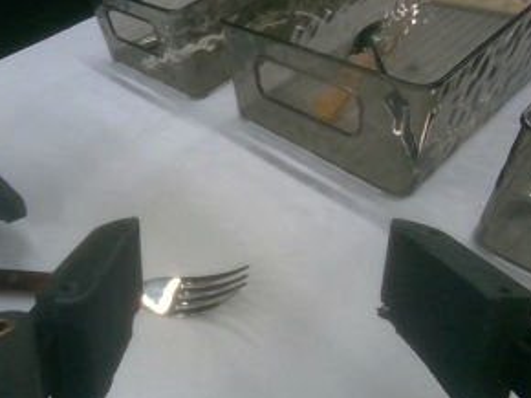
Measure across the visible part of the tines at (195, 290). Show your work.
Actual span ~ 1.9 cm
Edge pixels: (194, 278), (198, 311)
Span in pixels = sqrt((198 - 194)**2 + (311 - 278)**2) = 33 px
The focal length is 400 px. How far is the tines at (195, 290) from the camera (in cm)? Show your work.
Distance = focal length * actual span / span in pixels = 400 * 1.9 / 33 = 23.0 cm
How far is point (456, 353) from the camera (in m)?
0.075
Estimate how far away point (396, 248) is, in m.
0.093
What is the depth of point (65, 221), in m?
0.273
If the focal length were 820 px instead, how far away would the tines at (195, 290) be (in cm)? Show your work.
Distance = focal length * actual span / span in pixels = 820 * 1.9 / 33 = 47.2 cm
